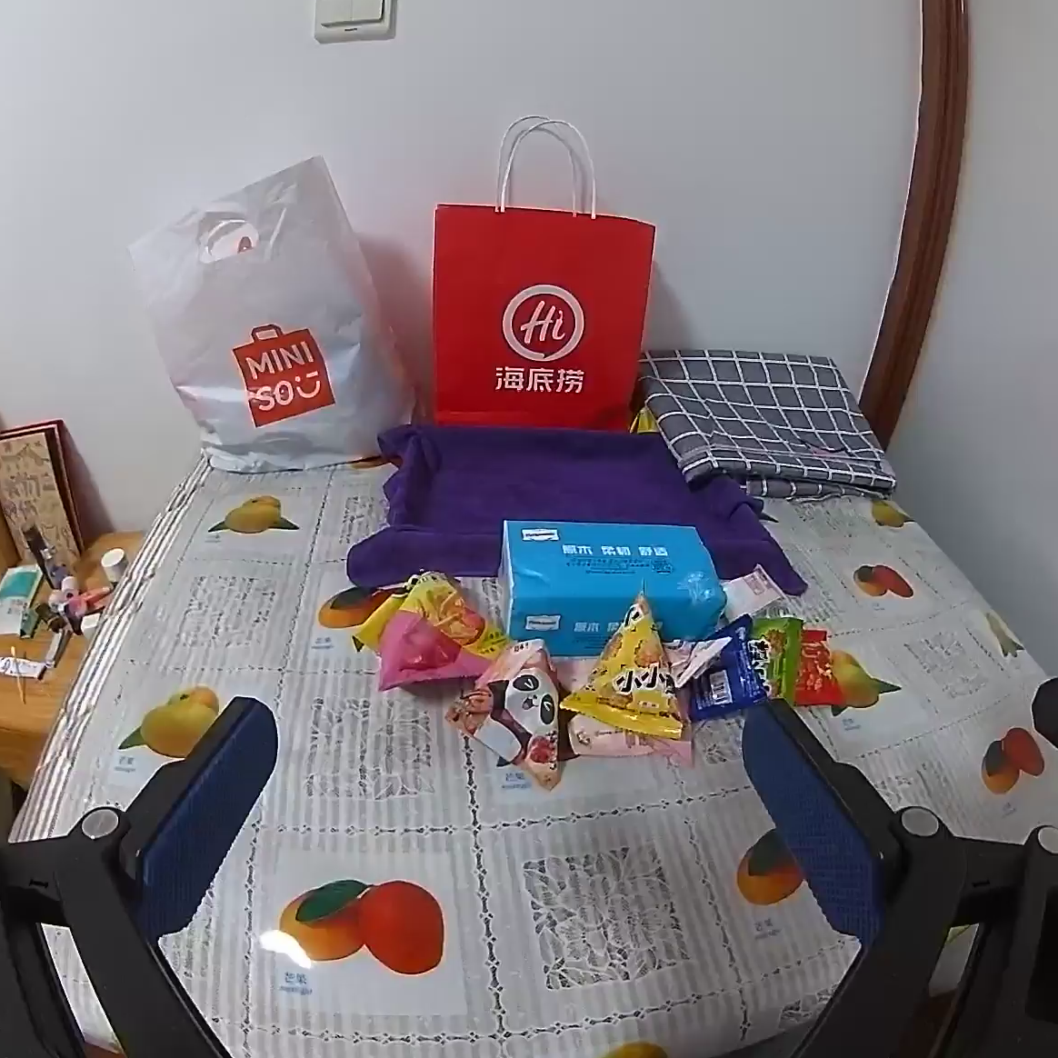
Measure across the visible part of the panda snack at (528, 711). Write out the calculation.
Real span ~ 5.6 cm
Opposite edges: (497, 754), (555, 674)
Span in pixels = sqrt((555 - 497)**2 + (754 - 674)**2) = 99 px
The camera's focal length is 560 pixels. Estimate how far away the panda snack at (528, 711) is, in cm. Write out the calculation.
Distance from the camera = focal length * real span / span in pixels = 560 * 5.6 / 99 = 31.7 cm
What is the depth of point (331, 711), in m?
0.338
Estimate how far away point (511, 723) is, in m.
0.296
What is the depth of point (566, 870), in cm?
26.2
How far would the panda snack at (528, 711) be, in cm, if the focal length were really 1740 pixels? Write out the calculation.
Distance from the camera = focal length * real span / span in pixels = 1740 * 5.6 / 99 = 98.4 cm
